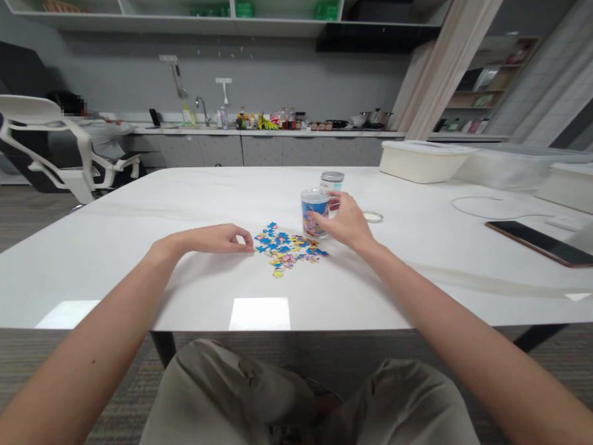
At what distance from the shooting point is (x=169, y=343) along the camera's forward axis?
54.3cm

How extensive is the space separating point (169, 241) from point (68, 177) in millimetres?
1901

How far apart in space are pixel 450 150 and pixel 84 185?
2217 millimetres

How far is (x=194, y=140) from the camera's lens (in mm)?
1925

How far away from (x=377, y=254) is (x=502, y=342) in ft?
0.492

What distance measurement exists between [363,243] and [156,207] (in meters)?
0.483

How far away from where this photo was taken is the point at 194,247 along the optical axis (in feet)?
0.922

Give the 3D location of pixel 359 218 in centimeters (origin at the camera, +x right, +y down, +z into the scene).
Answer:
(9.9, -1.0, 33.9)

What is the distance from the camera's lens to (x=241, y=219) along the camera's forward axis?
461 mm

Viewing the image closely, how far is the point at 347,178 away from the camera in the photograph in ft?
3.099

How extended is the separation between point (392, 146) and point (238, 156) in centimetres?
164.3

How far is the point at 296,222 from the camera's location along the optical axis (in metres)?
0.475

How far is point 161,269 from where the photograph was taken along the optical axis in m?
0.244

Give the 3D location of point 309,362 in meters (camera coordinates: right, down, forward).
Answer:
(0.045, 0.687, 0.778)

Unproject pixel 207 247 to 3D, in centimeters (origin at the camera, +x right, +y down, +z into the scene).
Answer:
(-13.1, 4.9, 29.3)

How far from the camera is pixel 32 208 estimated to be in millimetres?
1627

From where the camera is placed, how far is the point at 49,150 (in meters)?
1.335
